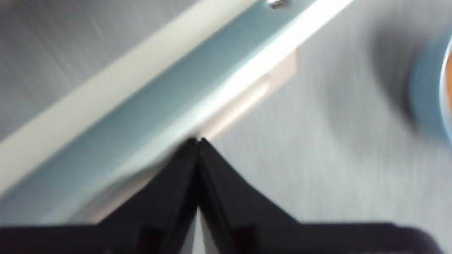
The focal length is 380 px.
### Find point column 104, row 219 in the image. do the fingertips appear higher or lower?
The fingertips are higher in the image.

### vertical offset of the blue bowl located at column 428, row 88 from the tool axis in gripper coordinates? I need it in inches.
Move 1.7 inches down.

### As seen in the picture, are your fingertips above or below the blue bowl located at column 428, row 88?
The fingertips appear below the blue bowl located at column 428, row 88 in the picture.

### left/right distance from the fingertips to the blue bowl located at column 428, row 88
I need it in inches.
It's 7.1 inches right.

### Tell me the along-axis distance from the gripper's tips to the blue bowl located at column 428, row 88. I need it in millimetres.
172 millimetres forward.

